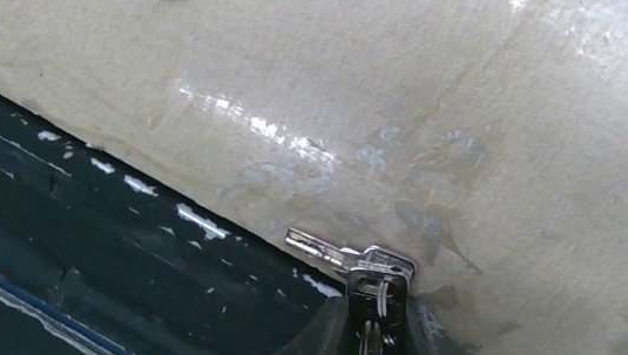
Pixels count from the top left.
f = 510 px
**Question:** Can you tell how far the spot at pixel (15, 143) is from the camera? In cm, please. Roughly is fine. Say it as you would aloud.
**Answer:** eighteen centimetres

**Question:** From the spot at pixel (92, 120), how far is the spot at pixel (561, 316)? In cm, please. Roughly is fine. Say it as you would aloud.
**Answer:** fifteen centimetres

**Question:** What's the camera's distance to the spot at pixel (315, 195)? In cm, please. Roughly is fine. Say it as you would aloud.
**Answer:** fifteen centimetres

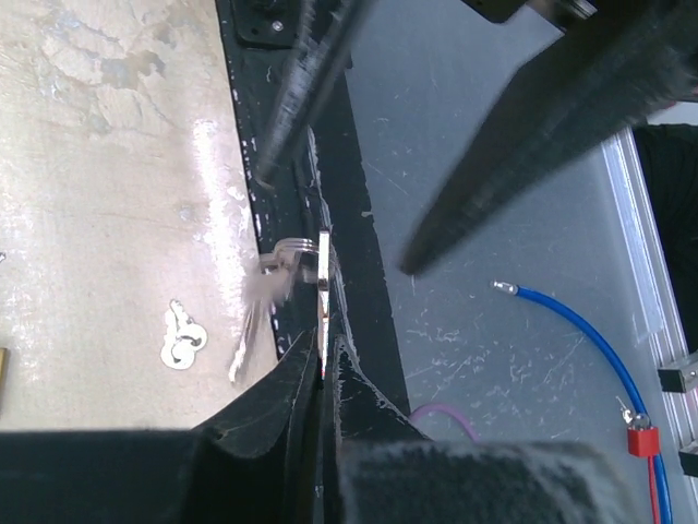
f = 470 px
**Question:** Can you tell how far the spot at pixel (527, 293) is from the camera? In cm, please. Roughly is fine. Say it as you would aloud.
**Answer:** fifty-one centimetres

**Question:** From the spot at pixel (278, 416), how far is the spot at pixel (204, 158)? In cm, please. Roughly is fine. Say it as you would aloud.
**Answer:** thirty-three centimetres

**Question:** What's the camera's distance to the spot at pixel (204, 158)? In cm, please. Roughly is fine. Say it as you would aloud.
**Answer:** thirty-eight centimetres

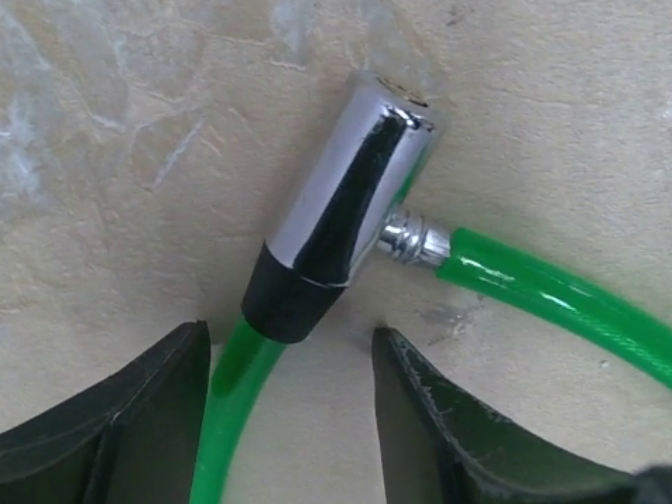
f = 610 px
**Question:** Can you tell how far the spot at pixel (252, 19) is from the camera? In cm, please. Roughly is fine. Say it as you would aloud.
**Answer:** twelve centimetres

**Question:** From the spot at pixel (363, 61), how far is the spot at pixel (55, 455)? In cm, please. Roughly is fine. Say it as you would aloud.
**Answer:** nine centimetres

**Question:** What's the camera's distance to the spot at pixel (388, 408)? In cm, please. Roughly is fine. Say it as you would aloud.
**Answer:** eleven centimetres

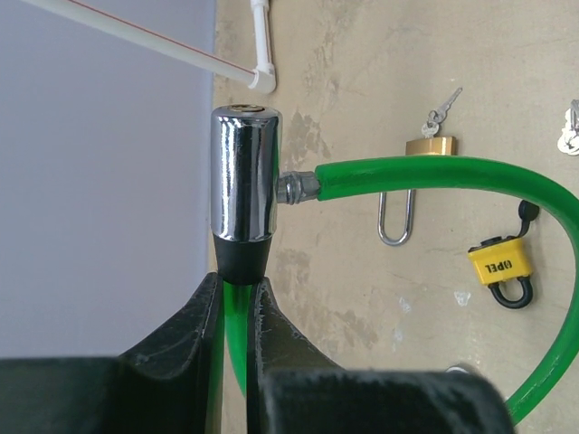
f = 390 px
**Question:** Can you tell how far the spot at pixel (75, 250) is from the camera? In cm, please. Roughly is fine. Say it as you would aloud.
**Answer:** sixty-seven centimetres

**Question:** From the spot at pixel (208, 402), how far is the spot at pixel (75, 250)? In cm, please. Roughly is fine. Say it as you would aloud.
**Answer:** seventy centimetres

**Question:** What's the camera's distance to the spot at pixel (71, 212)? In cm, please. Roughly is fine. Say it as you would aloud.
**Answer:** sixty-seven centimetres

